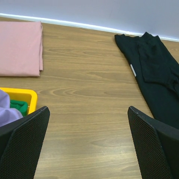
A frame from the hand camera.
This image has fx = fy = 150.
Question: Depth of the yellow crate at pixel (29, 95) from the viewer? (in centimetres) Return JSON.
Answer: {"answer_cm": 33.3}

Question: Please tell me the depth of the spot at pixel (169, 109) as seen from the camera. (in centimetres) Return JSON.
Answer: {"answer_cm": 45.8}

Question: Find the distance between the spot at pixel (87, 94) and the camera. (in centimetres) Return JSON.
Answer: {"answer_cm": 43.4}

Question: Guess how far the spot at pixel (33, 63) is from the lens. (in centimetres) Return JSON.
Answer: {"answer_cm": 43.1}

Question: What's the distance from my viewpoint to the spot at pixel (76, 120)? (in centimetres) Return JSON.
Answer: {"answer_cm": 38.6}

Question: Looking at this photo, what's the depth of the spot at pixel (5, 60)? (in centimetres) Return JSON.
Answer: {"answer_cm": 41.5}

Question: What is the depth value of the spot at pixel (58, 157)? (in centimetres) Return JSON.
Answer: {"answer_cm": 33.1}

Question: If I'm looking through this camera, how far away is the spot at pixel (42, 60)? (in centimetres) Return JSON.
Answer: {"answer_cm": 45.2}

